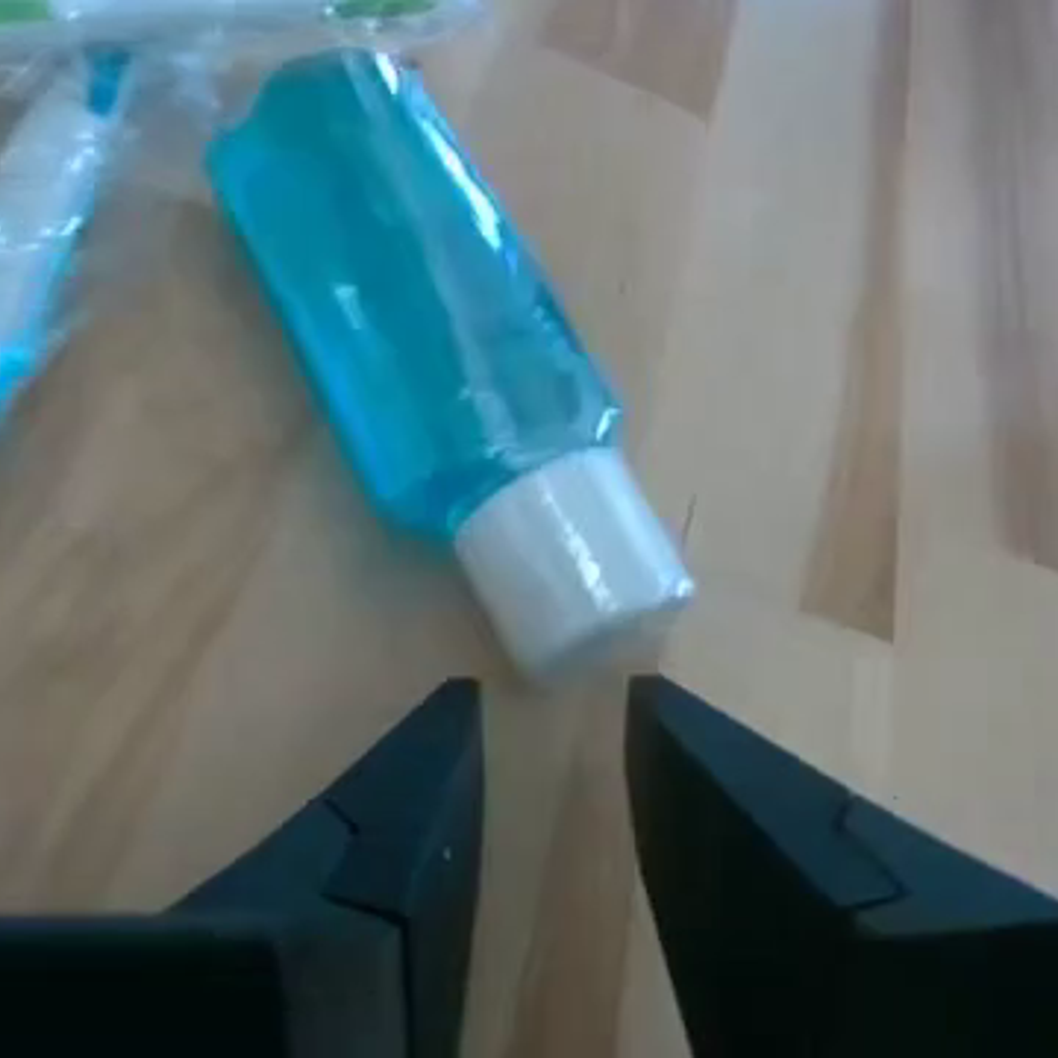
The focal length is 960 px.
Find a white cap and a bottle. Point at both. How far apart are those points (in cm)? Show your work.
White cap: at (565, 545), depth ≈ 10.8 cm
Bottle: at (459, 386), depth ≈ 11.2 cm
Gap in the image plane ≈ 2.2 cm
Depth gap = 11.2 − 10.8 = 0.4 cm
Total distance = √(gap in the image plane² + depth gap²) = √(2.2² + 0.4²) = 2.2 cm
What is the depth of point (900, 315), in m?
0.175
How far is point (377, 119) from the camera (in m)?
0.122
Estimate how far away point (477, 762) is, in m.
0.089
